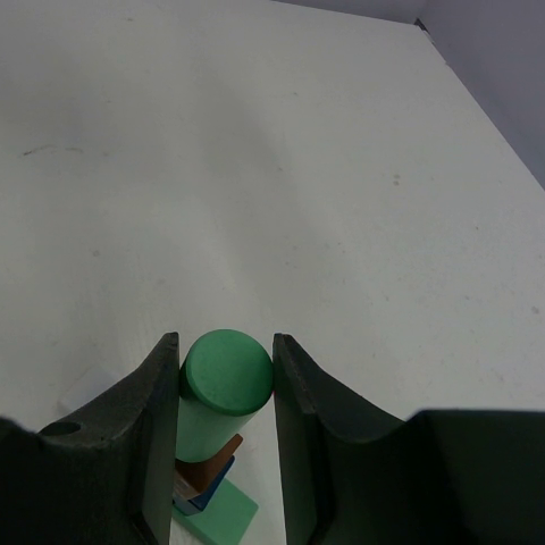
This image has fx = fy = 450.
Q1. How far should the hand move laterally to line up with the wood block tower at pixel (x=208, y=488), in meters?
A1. Left by 0.011 m.

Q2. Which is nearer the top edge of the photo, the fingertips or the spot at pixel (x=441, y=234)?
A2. The spot at pixel (x=441, y=234).

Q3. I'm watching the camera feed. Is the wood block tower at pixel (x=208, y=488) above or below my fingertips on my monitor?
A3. Below.

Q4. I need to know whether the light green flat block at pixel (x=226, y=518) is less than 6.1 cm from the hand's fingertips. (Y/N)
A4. N.

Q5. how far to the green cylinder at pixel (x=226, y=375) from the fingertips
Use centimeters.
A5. 2.2 cm.

